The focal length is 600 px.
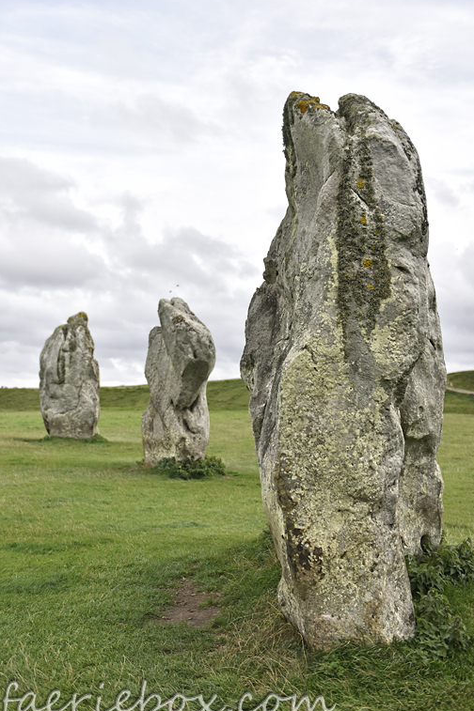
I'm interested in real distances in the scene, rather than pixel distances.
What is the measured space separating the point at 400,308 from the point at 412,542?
126 inches

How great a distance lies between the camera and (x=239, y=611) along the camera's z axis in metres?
7.19

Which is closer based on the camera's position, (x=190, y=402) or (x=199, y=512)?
(x=199, y=512)

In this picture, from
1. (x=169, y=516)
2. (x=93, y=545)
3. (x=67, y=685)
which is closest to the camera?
(x=67, y=685)

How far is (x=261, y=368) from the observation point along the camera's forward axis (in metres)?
8.31

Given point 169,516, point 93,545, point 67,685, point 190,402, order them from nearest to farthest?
point 67,685
point 93,545
point 169,516
point 190,402

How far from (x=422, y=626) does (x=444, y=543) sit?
7.80ft

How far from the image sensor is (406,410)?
22.9 ft

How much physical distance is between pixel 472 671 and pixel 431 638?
451 millimetres

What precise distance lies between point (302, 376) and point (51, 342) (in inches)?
947

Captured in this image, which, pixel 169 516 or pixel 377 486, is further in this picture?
pixel 169 516

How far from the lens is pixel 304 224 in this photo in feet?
23.2

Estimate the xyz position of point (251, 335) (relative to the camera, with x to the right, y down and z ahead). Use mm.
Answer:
(218, -294, 9021)

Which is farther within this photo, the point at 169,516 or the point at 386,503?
the point at 169,516

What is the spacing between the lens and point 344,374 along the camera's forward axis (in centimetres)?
582

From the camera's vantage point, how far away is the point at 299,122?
6961 millimetres

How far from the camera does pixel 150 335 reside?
21.3 metres

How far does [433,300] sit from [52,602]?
20.8ft

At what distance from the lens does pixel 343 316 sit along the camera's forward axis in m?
5.92

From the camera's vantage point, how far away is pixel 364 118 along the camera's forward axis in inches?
259

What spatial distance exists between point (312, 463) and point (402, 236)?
246cm

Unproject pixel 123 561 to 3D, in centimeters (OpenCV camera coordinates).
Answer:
(-180, 327, 953)

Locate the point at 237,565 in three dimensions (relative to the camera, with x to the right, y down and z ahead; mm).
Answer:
(7, 3127, 8917)
